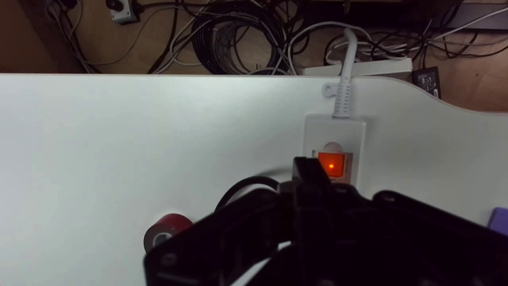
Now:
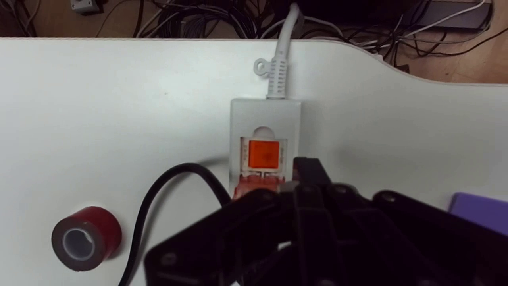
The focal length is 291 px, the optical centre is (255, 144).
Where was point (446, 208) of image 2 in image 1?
[486, 218]
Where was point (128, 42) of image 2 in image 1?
[208, 76]
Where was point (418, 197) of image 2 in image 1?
[460, 208]
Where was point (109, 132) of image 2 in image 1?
[189, 150]
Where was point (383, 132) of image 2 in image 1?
[430, 152]
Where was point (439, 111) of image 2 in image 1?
[481, 135]
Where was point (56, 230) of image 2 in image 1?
[147, 235]
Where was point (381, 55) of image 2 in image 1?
[409, 58]
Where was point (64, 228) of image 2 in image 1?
[153, 233]
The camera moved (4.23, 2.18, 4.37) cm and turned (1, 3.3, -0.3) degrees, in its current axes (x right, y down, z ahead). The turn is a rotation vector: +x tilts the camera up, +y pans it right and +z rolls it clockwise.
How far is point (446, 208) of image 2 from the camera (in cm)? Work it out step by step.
Match in image 1: (486, 218)
Lens distortion: small
With the camera's turn undone = (486, 218) rotated by (-1, -3.3, 0.3) degrees = (460, 221)
Disparity in x = 460 - 446 = 14 px
Pixels from centre = 460 - 255 = 205 px
Depth = (focal length · move right - pixels from centre · move ahead) / disparity = (291 · 4.23 - 205 · 4.37) / 14 = (1230.93 - 895.85) / 14 = 335.08 / 14 = 23.9 cm
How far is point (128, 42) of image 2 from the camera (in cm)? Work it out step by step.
Match in image 1: (208, 76)
Lens distortion: small
With the camera's turn undone = (208, 76) rotated by (-1, -3.3, 0.3) degrees = (191, 80)
Disparity in x = 191 - 128 = 63 px
Pixels from centre = 191 - 255 = -64 px
Depth = (focal length · move right - pixels from centre · move ahead) / disparity = (291 · 4.23 - (-64) · 4.37) / 63 = (1230.93 - (-279.68)) / 63 = 1510.61 / 63 = 24.0 cm
